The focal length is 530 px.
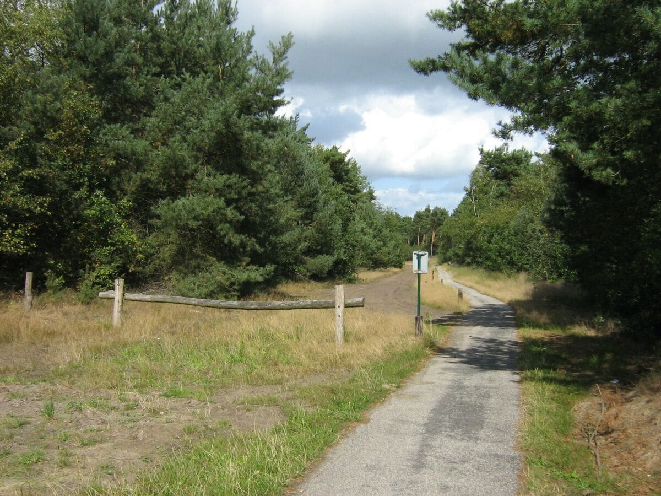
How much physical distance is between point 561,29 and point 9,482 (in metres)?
9.12

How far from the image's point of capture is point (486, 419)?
6426 mm

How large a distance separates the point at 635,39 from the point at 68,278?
735 inches

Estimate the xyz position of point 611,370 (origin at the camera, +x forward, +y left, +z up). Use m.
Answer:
(9.26, -4.95, -2.16)

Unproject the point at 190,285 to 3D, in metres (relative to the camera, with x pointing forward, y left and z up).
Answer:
(19.50, 5.18, -1.40)

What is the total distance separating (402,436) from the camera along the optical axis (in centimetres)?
565

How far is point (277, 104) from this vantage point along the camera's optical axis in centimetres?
2366

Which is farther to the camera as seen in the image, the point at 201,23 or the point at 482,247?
the point at 482,247

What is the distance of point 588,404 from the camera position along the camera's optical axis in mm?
6852

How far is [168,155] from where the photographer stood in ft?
63.4

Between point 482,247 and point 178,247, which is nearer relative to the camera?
point 178,247

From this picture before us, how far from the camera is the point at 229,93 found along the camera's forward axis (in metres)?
20.7

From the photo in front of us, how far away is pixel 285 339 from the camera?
1158cm

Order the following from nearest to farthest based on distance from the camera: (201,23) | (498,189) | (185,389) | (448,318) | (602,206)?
(185,389), (602,206), (448,318), (201,23), (498,189)

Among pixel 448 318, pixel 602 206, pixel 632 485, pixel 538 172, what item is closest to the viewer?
pixel 632 485

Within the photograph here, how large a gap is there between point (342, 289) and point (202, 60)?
15.5 meters

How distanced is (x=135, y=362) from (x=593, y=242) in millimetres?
12090

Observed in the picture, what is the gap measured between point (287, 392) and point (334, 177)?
49378 millimetres

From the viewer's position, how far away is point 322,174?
41.4 m

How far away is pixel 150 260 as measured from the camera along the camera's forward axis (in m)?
21.0

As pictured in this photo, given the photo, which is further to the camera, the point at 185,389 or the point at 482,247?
the point at 482,247

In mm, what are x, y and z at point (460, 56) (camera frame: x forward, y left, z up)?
(9883, -2440, 3601)

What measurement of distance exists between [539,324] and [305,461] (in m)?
13.2
